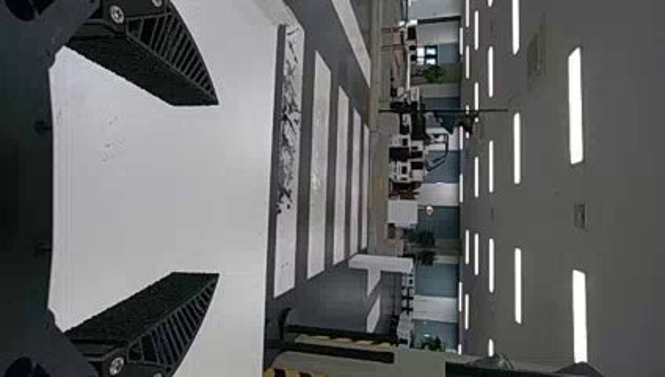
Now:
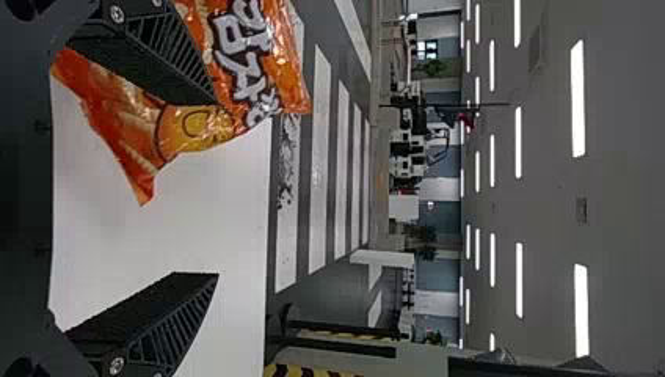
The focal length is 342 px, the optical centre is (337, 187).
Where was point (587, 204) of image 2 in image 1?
[585, 211]
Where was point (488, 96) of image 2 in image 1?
[487, 102]
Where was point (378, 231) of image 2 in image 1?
[377, 236]
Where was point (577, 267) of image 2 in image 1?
[576, 274]
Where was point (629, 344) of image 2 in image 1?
[627, 351]
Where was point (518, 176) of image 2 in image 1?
[517, 182]
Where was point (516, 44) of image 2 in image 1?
[515, 51]
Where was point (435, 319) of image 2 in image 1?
[434, 324]
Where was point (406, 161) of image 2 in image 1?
[406, 165]
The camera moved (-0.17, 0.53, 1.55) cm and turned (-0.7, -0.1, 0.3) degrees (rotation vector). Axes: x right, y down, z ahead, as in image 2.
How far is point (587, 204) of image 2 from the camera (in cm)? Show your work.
In image 1: (585, 211)
Lens distortion: small
Corrected for the turn = (585, 211) rotated by (0.7, 0.1, -0.3) degrees = (586, 206)
Disparity in y = 206 - 204 = 2 px, too small to triangulate
Estimated depth ≈ 349.6 cm
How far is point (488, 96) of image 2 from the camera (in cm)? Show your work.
In image 1: (487, 102)
Lens distortion: small
Corrected for the turn = (487, 102) rotated by (0.7, 0.1, -0.3) degrees = (488, 97)
Disparity in y = 97 - 96 = 1 px, too small to triangulate
Estimated depth ≈ 879.5 cm
